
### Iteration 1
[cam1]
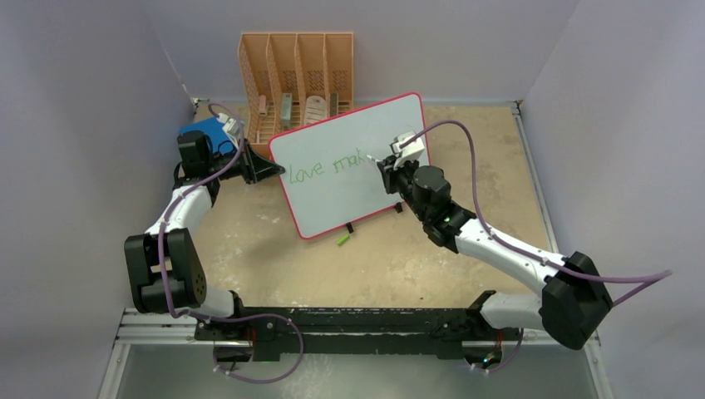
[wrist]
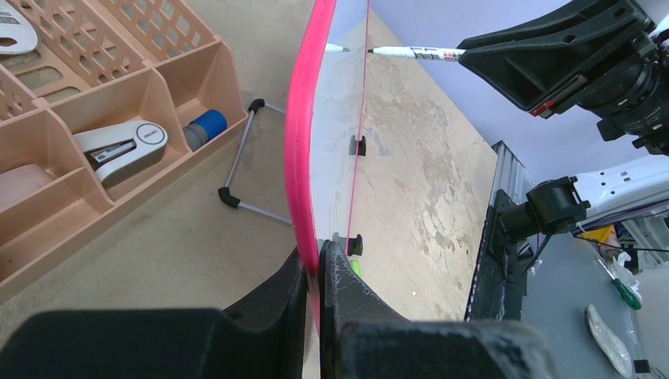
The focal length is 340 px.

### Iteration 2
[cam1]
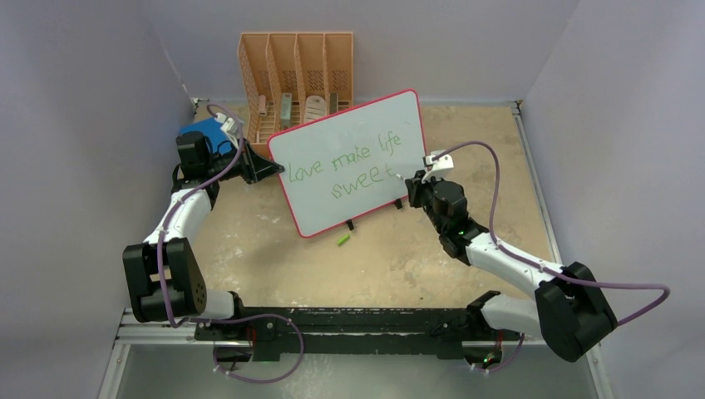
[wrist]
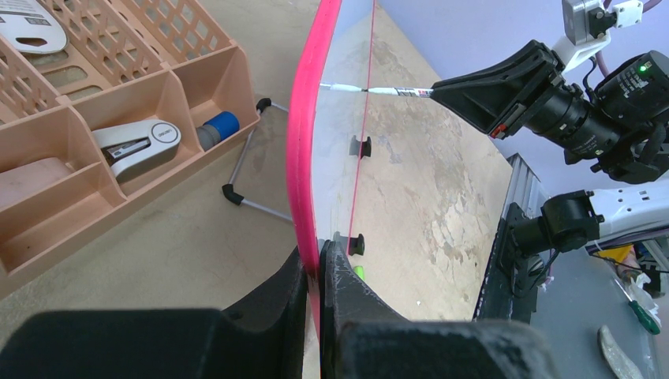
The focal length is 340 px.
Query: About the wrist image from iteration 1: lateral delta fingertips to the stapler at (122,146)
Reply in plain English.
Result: Should be 16.2 cm to the left.
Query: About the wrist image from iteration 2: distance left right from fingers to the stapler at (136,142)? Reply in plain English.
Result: 15.6 cm to the left, more or less.
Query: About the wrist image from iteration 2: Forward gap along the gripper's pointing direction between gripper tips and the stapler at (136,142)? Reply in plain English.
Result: 13.1 cm.
